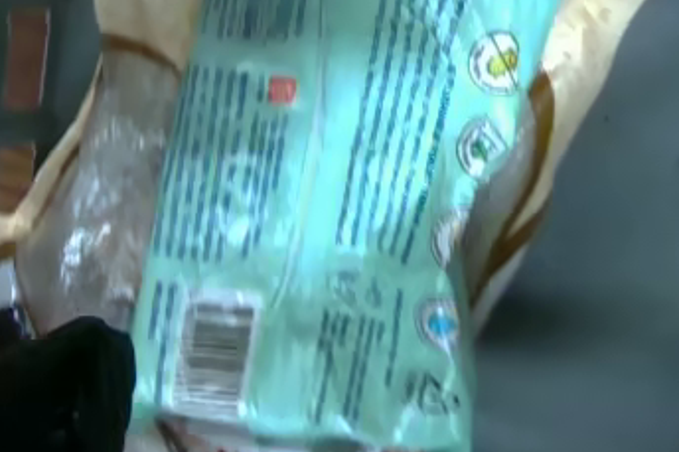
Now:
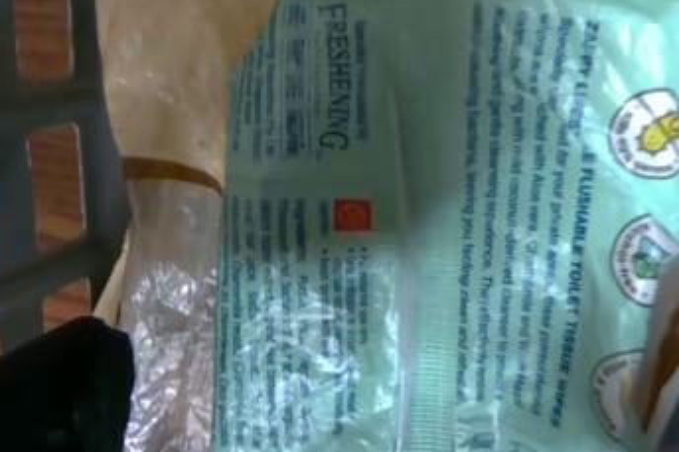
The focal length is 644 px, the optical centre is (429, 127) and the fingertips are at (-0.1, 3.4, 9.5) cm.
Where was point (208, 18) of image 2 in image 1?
out of view
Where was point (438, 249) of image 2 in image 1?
[339, 124]
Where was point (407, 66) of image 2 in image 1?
out of view
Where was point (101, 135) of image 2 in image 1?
[72, 24]
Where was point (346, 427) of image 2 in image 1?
[250, 252]
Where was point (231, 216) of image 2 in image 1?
[191, 79]
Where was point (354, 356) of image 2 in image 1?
[265, 198]
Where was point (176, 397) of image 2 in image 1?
[111, 233]
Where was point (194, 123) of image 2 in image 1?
[163, 15]
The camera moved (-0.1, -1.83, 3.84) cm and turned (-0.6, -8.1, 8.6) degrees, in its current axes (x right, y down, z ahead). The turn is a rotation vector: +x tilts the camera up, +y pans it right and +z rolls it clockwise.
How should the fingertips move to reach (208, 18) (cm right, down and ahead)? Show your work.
In image 1: out of view, so can't triangulate
Depth ≈ 10.8 cm
Right of the camera = (x - centre x) · depth / focal length = (208 - 429) · 10.8 / 644 = -3.7 cm
Down from the camera = (y - centre y) · depth / focal length = (18 - 127) · 10.8 / 644 = -1.8 cm
Offset = (right, down, depth) - fingertips = (-3.7, -1.8, 10.8) - (-0.1, 3.4, 9.5) = (-3.6, -5.2, 1.3) cm
Between the fingers? no
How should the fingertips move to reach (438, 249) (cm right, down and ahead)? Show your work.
In image 1: (339, 124)
Lens distortion: small
With the camera's turn undone = (339, 124) rotated by (0.6, 8.1, -8.6) degrees = (430, 124)
Shift in y = 124 - 249 = -125 px
Pixels from centre = 124 - 127 = -3 px
Depth = (focal length · move down - pixels from centre · move ahead) / shift = (644 · (-1.83) - (-3) · 3.84) / (-125) = (-1178.52 - (-11.52)) / (-125) = -1167 / (-125) = 9.3 cm
Right of the camera = (x - centre x) · depth / focal length = (438 - 429) · 9.3 / 644 = 0.1 cm
Down from the camera = (y - centre y) · depth / focal length = (249 - 127) · 9.3 / 644 = 1.8 cm
Offset = (right, down, depth) - fingertips = (0.1, 1.8, 9.3) - (-0.1, 3.4, 9.5) = (0.2, -1.6, -0.2) cm
Between the fingers? maybe
